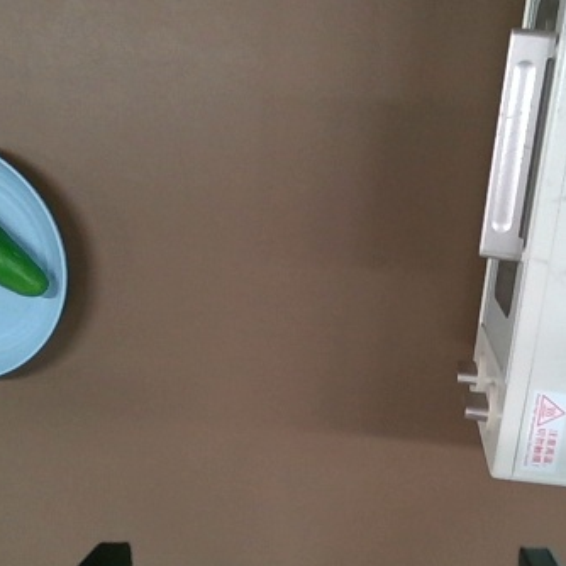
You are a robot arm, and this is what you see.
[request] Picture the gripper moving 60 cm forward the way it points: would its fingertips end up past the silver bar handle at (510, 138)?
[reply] Yes.
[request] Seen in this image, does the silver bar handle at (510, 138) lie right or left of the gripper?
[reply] Right.
